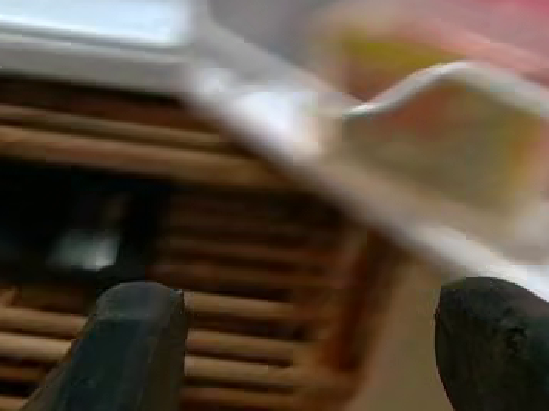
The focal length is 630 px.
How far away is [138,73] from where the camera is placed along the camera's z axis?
1.297 ft

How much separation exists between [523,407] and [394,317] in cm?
33.6

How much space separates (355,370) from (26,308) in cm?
28.4

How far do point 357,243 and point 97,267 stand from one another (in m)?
0.235

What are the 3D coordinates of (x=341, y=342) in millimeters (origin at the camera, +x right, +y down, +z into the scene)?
(49, 101, 454)

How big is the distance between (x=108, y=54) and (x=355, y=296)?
8.81 inches

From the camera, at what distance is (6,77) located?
416 millimetres

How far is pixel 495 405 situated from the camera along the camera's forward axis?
0.079 metres

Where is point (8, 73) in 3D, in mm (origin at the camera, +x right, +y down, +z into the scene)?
(-172, -85, 410)

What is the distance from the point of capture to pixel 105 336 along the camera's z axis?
0.238ft

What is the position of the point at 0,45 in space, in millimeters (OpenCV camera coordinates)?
(-171, -100, 398)

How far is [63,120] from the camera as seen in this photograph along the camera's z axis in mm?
382

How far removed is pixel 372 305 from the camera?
0.414m

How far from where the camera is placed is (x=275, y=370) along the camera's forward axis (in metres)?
0.504

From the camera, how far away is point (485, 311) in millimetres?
83

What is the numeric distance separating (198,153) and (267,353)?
0.719 ft

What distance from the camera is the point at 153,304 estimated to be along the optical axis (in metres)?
0.081

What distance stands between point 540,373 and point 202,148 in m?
0.313
